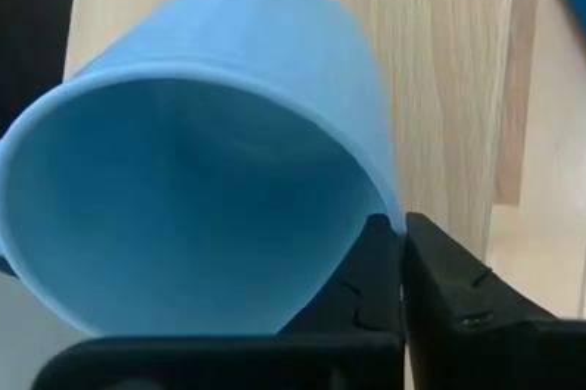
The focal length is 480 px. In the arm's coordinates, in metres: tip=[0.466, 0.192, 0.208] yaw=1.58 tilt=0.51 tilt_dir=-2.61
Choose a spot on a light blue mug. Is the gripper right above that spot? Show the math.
Light blue mug: pixel (193, 164)
Where the gripper would land: (445, 202)
Offset right in the image ~ -0.075 m
Offset up in the image ~ 0.018 m
Image right, in the arm's axes = (cos(yaw), sin(yaw)) = (cos(1.58), sin(1.58)) = (-0.009, 1.000)
Image up, in the arm's axes = (-sin(yaw), cos(yaw)) = (-1.000, -0.009)
Move = offset right * image right + offset up * image up = -0.075 * (-0.009, 1.000) + 0.018 * (-1.000, -0.009) = (-0.017, -0.075) m
New position = tip + move = (0.466, 0.192) + (-0.017, -0.075) = (0.449, 0.117) m
Length of the move = sqrt((-0.017)**2 + (-0.075)**2) = 0.077 m
Lined up (within 0.02 m)? 0.077 >= 0.02, so no
